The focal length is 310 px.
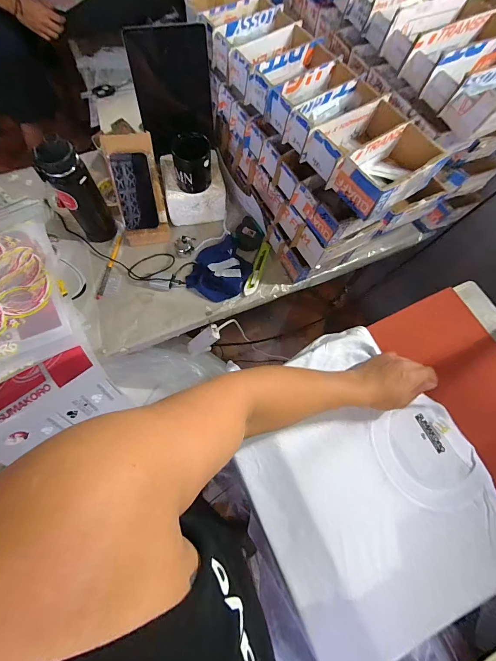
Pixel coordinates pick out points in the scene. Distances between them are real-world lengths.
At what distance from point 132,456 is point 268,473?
0.376 metres

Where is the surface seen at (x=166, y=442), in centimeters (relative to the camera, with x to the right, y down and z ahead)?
(-5.9, 7.7, 22.6)

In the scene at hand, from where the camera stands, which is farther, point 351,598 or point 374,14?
point 374,14

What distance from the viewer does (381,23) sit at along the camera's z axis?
54.8 cm

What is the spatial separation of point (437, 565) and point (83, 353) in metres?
0.706

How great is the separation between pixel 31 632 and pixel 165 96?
832mm

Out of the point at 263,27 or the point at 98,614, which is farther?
the point at 263,27

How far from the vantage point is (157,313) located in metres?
0.723

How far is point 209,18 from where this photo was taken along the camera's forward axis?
0.601 metres

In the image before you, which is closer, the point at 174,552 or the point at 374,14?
the point at 174,552

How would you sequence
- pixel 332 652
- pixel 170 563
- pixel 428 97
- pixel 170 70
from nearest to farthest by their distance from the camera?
1. pixel 170 563
2. pixel 332 652
3. pixel 428 97
4. pixel 170 70

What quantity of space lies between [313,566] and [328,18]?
3.349 feet

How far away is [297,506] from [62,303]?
578 millimetres

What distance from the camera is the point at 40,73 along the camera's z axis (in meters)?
1.322

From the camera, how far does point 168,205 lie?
0.724 meters

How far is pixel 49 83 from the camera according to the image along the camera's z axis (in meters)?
1.365

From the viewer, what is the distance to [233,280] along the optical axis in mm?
722

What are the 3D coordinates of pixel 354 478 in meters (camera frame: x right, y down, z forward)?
(0.164, 0.227, 0.524)

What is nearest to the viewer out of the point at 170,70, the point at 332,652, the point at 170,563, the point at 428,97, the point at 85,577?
the point at 85,577

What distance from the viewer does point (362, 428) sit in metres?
0.545

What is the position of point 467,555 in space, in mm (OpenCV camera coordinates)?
(319, 324, 513)

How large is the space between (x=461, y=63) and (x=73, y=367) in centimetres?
90.3

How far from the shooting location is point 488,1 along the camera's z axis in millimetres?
556
